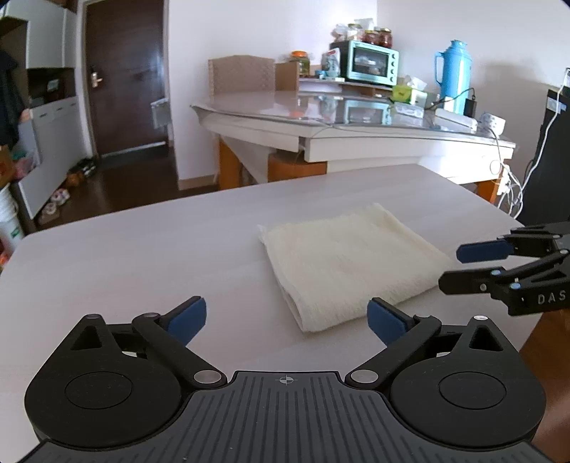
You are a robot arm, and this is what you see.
how far is it the pale table seen at (142,256) to the blue thermos seen at (454,72)
Answer:
about 45.5 inches
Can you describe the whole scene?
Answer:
A cream cloth lies on a pale tabletop, with a black two-fingered gripper in the foreground and part of another black device at the right edge. Behind it is another table or counter holding a small teal oven-like appliance, a blue jug-shaped container and other items. White walls and a dark doorway are in the background.
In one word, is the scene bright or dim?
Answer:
Bright
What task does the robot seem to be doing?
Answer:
It seems to be handling or folding a cloth on the table.
When you look at this picture and think about how far things are from the camera, which would you say is nearer, the cream towel seen at (345,263) or the blue thermos seen at (454,72)?
Answer:
the cream towel
By what amount is the teal toaster oven seen at (372,64) deeper than pixel (473,233)?
Answer:
about 48.2 inches
